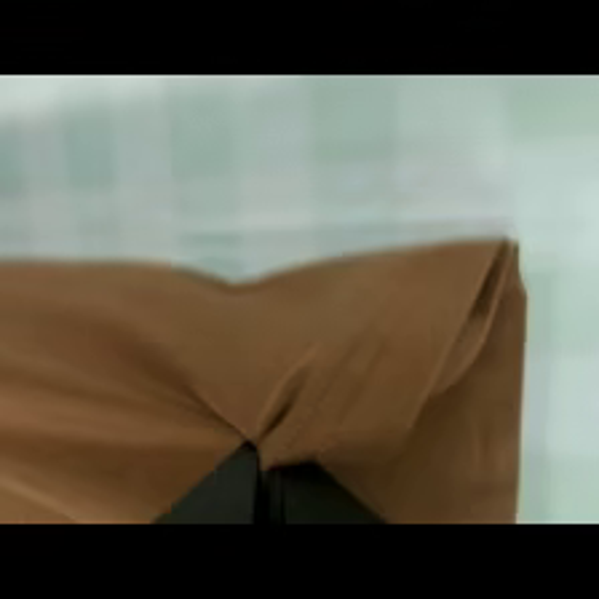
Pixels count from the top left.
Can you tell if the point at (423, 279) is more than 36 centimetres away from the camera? no
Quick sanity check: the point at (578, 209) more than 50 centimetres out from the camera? no
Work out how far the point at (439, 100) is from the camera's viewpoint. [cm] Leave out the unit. 23.2
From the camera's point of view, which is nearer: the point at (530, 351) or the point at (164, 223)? point at (530, 351)
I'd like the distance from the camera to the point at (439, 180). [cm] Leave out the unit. 23.7
